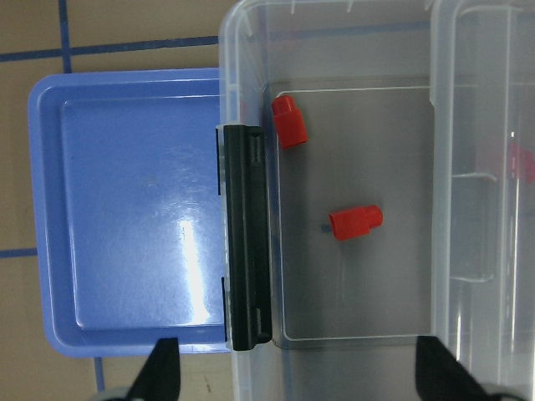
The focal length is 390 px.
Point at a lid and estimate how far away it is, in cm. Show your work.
Pixel: (127, 200)
Edge pixels: (122, 72), (133, 353)
Apparent span = sqrt((133 - 122)**2 + (353 - 72)**2) = 281 px
Physical span ~ 33.3 cm
Depth = focal length * physical span / apparent span = 390 * 33.3 / 281 = 46.2 cm
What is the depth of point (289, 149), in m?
0.468
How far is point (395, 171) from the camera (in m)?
0.470
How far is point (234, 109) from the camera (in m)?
0.303
